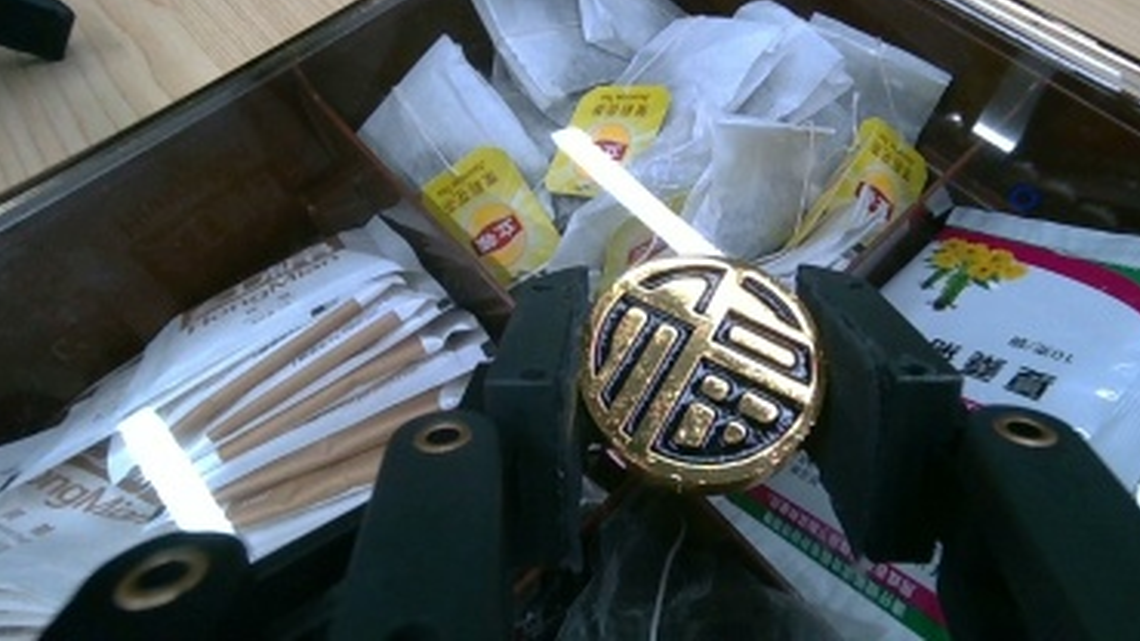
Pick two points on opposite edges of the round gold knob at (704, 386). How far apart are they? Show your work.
Actual span ~ 3.1 cm
Edges: (704, 257), (704, 488)
Apparent span = 488 - 257 = 231 px
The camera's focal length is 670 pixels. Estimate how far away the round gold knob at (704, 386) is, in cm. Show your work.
Distance from the camera = focal length * actual span / apparent span = 670 * 3.1 / 231 = 9.0 cm
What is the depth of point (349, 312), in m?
0.15
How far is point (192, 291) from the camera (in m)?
0.17
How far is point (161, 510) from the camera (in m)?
0.12
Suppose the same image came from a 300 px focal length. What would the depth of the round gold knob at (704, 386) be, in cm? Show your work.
Distance from the camera = focal length * actual span / apparent span = 300 * 3.1 / 231 = 4.0 cm
